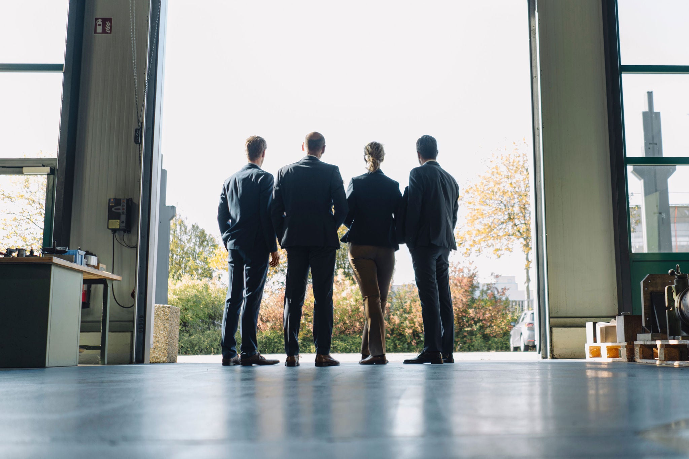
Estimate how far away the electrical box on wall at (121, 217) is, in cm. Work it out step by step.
Edges: (124, 198), (124, 232)
True span ≈ 36.1 cm
Span in the image = 232 - 198 = 34 px
Focal length ≈ 580 px
Depth = focal length · true span / span in the image = 580 · 36.1 / 34 = 615.8 cm
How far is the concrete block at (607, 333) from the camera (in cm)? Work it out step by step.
Edges: (596, 332), (616, 332)
True span ≈ 18.5 cm
Span in the image = 616 - 596 = 20 px
Depth = focal length · true span / span in the image = 580 · 18.5 / 20 = 536.5 cm
